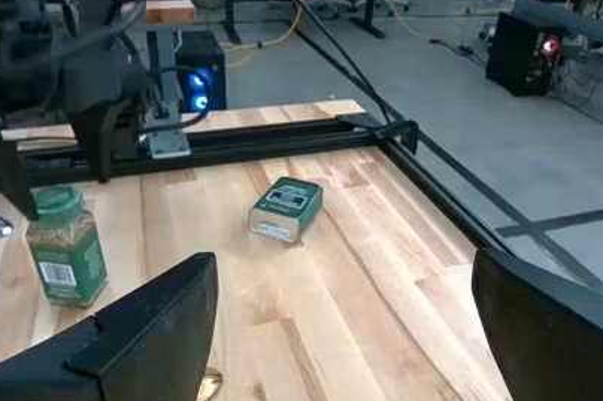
1. Relative to my gripper, is the green-lidded jar at pixel (63,233) on the left or the right?
(A) left
(B) right
A
2. Distance the end effector must still advance to draw level with the green-lidded jar at pixel (63,233)?
(A) 52.3 centimetres
(B) 26.4 centimetres
(C) 13.3 centimetres
(D) 103.5 centimetres
B
3. Check whether the small green box at pixel (285,210) sits less than 80 centimetres away from the jaw tips.
(A) Yes
(B) No
A
